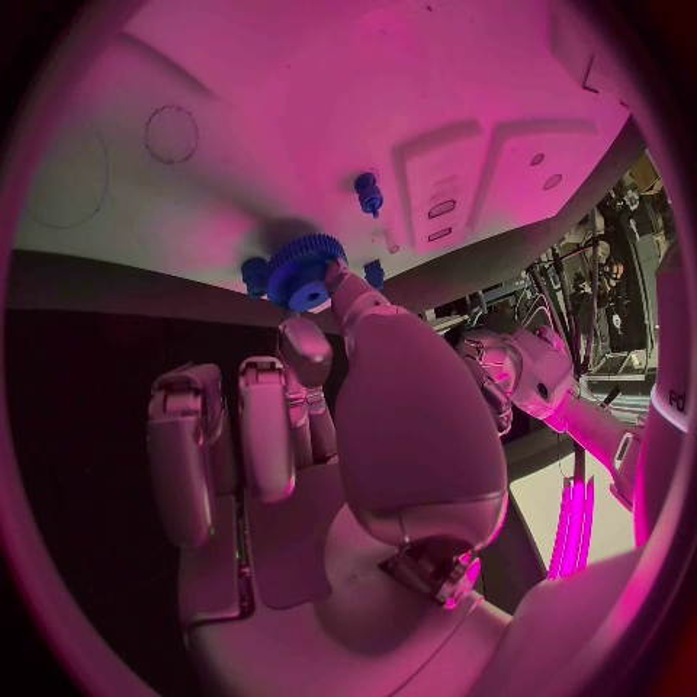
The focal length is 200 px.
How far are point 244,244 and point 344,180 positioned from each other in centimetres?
7.5

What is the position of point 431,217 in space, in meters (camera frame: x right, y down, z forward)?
(0.071, -0.084, 0.133)

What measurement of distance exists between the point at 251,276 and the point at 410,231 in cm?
14.0

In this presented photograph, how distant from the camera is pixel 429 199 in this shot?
113mm

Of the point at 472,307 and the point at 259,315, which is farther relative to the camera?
the point at 472,307

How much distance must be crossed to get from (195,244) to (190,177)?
45 mm

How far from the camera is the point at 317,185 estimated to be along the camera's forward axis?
0.095 meters

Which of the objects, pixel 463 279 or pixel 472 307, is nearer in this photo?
pixel 463 279

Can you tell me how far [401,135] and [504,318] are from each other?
63.88 inches

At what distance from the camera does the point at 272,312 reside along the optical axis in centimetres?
26.6

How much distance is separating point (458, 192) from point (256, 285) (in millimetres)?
160

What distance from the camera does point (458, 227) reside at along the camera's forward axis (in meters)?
0.153

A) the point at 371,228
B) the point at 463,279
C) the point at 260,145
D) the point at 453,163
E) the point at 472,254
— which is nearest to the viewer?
the point at 260,145

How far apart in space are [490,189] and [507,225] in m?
0.106

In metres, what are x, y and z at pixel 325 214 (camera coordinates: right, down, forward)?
(-0.011, -0.072, 0.119)

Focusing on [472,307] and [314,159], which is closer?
[314,159]

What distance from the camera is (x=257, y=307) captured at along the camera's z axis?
232mm

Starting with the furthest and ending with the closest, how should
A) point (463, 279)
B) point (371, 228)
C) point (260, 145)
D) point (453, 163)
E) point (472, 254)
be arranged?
point (463, 279), point (472, 254), point (371, 228), point (453, 163), point (260, 145)

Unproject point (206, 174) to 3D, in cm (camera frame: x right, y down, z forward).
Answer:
(-6.3, -6.4, 6.4)

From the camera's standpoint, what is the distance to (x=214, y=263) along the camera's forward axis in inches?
4.78

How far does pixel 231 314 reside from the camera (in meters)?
0.223

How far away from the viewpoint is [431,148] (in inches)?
3.03

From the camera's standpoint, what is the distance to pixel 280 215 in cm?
10.7
